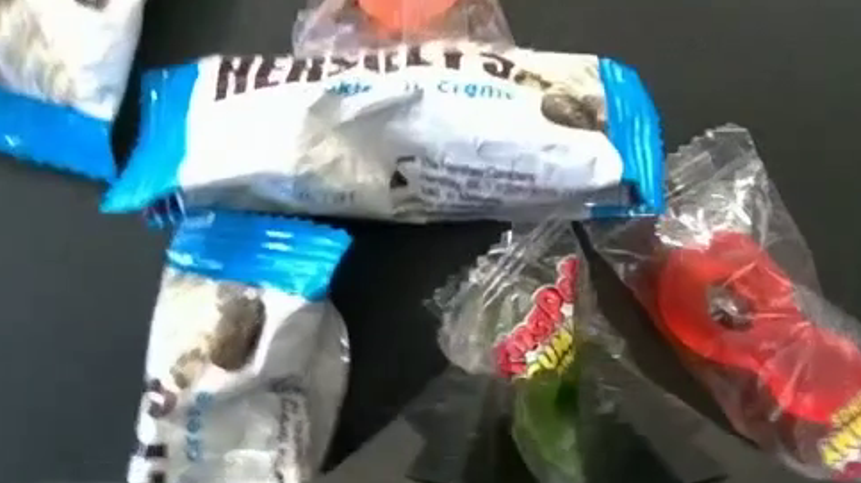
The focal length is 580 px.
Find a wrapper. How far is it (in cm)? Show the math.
Location: (246, 350)
Edge pixels: (150, 343), (346, 373)
Span in pixels = √((346 - 150)² + (373 - 343)²) = 198 px
Physical span ≈ 2.9 cm
Distance = focal length × physical span / span in pixels = 580 × 2.9 / 198 = 8.5 cm
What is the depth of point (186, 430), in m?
0.083
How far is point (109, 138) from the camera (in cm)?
9.5
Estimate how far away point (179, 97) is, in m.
0.086
